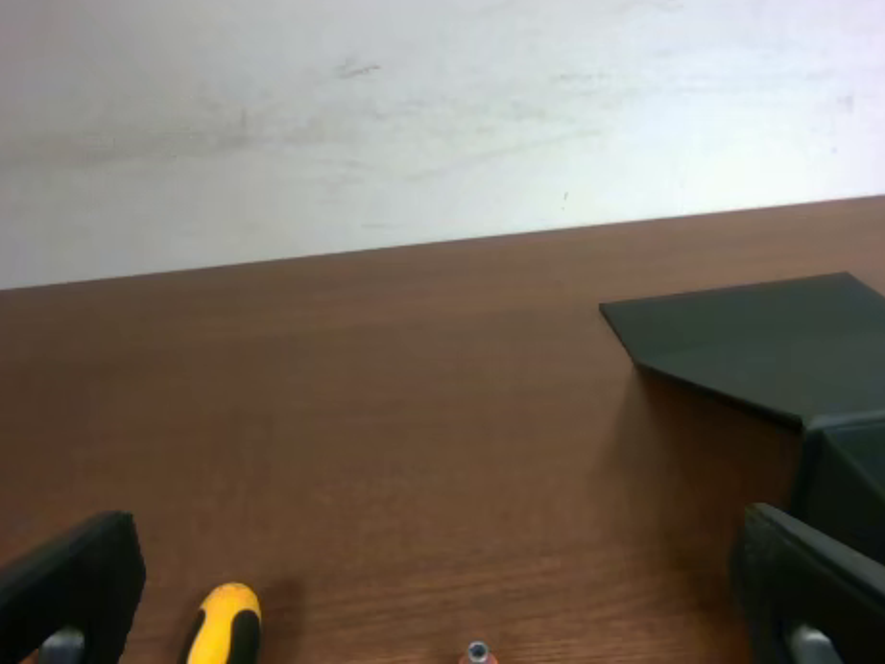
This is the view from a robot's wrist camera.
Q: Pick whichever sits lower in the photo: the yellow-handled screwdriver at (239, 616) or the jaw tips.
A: the yellow-handled screwdriver at (239, 616)
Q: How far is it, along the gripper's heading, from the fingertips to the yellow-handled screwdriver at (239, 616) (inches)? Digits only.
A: 3.8
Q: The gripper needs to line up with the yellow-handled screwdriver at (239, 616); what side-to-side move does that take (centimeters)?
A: left by 7.9
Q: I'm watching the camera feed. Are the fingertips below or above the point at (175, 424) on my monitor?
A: below
